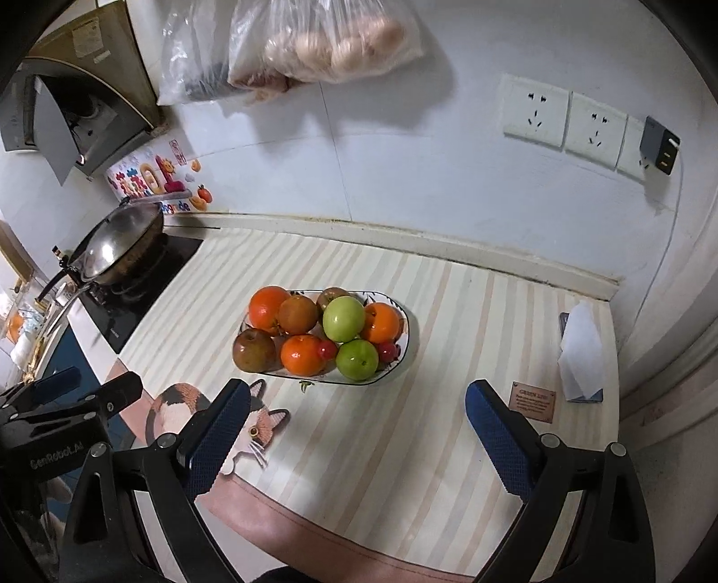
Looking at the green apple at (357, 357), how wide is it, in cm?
roughly 5.2 cm
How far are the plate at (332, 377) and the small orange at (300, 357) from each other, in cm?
roughly 5.2 cm
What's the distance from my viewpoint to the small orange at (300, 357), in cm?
roughly 35.3 cm
